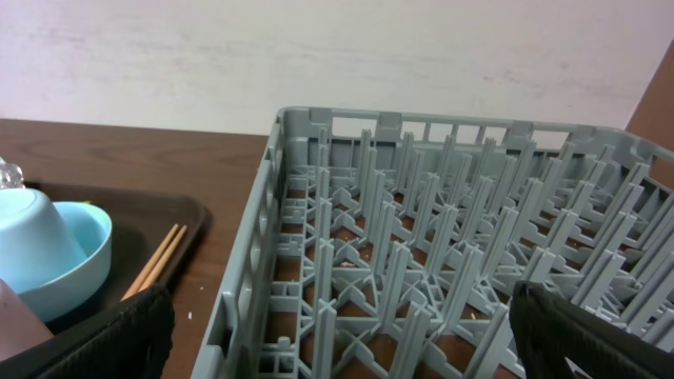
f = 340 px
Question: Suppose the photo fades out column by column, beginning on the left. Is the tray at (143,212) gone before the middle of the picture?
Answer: yes

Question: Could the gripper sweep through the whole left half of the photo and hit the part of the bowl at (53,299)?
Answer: yes

